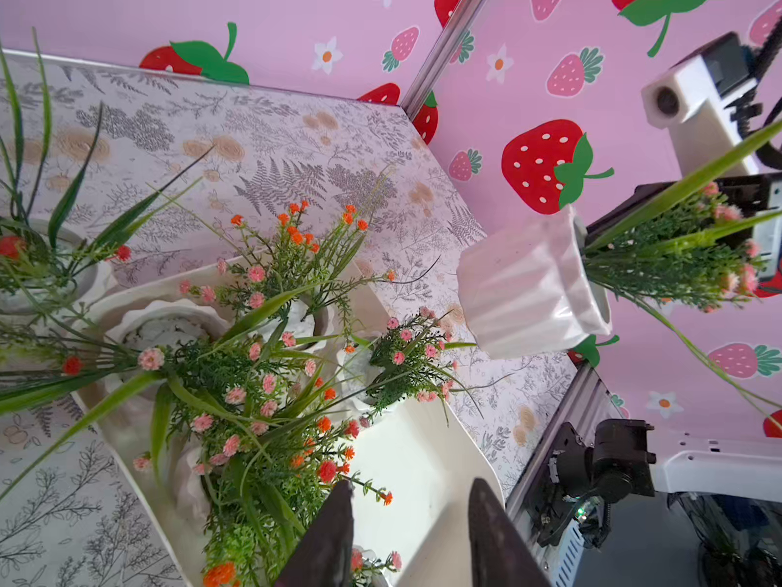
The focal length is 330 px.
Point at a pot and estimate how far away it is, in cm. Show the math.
Position in the image: (533, 304)
Edge pixels: (464, 311), (584, 272)
Size in the image = √((584 − 464)² + (311 − 272)²) = 126 px
Real size ≈ 8.1 cm
Depth = focal length × real size ÷ size in the image = 330 × 8.1 ÷ 126 = 21.2 cm
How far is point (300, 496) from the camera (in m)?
0.193
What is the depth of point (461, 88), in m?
0.734
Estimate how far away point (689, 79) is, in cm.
20.3
